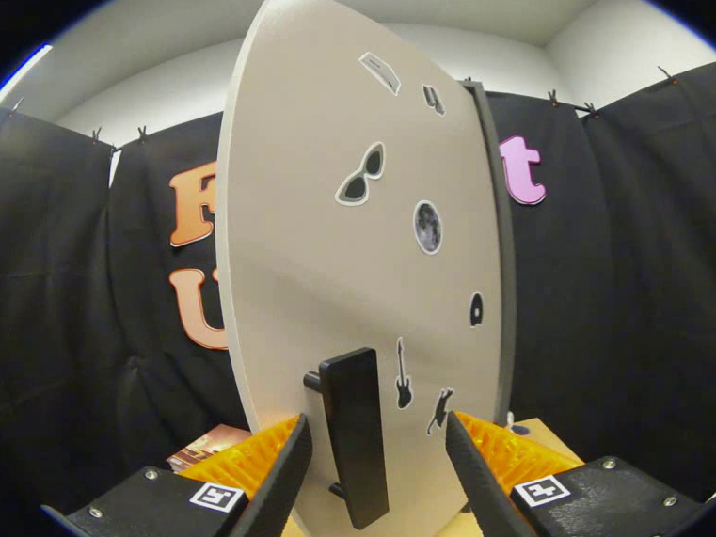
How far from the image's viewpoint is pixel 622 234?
0.813 metres

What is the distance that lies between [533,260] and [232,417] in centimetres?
116.7

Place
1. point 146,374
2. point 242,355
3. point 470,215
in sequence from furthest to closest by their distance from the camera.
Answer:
point 146,374, point 470,215, point 242,355

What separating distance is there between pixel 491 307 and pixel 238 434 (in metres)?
0.774

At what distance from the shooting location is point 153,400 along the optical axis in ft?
2.656

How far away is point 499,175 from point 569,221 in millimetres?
751

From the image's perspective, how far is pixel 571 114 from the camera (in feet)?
2.867

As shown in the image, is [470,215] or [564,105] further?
[564,105]

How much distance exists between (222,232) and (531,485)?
0.155 meters

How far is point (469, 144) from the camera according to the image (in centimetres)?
32.7

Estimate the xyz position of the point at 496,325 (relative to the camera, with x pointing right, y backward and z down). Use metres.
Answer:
(0.175, -0.357, 0.082)

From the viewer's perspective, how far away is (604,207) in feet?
2.817

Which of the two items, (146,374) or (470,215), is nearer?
(470,215)

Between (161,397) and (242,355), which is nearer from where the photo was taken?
(242,355)

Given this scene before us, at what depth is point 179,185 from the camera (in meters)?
0.879

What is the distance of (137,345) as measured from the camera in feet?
2.721

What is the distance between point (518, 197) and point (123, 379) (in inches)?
59.67

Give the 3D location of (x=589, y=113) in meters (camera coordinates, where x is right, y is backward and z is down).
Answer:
(0.925, -0.836, -0.772)

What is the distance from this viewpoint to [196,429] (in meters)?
0.841

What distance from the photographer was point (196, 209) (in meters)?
0.869

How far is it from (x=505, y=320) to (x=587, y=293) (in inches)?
30.99

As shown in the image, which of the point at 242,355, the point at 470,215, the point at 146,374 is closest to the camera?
the point at 242,355

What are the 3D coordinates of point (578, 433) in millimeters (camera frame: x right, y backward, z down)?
(894, -838, 754)
